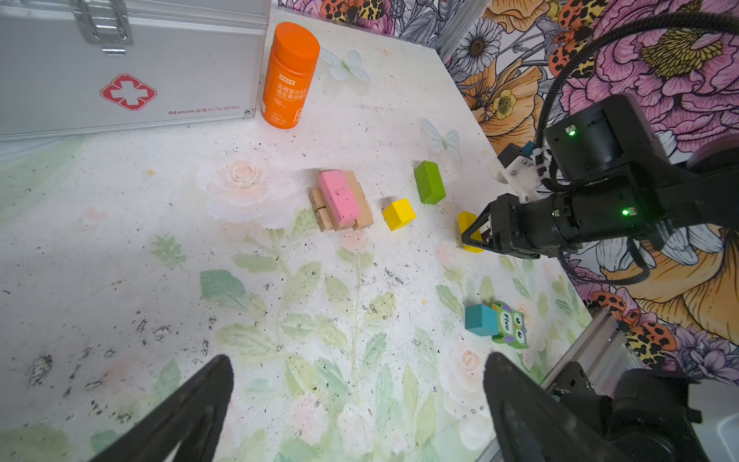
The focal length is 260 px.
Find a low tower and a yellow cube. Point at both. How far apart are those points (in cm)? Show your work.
Low tower: pixel (341, 200), depth ≈ 30.6 cm
Yellow cube: pixel (398, 214), depth ≈ 35.8 cm
Gap across the image ≈ 7.7 cm
Depth gap = 35.8 - 30.6 = 5.2 cm
Distance = √(gap across the image² + depth gap²) = √(7.7² + 5.2²) = 9.3 cm
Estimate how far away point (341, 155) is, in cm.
39.6
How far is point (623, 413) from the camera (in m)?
0.28
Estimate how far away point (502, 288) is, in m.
0.44
